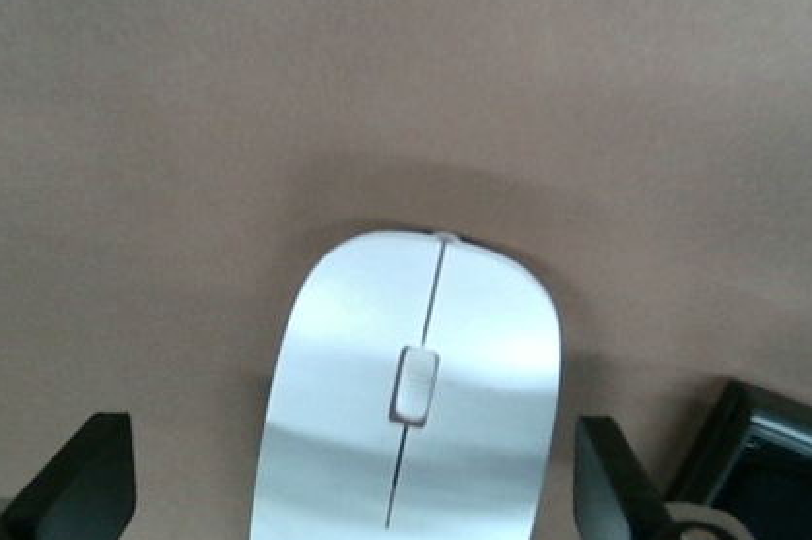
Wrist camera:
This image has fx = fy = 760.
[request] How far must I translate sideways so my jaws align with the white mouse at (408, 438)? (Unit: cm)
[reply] Right 1.2 cm.
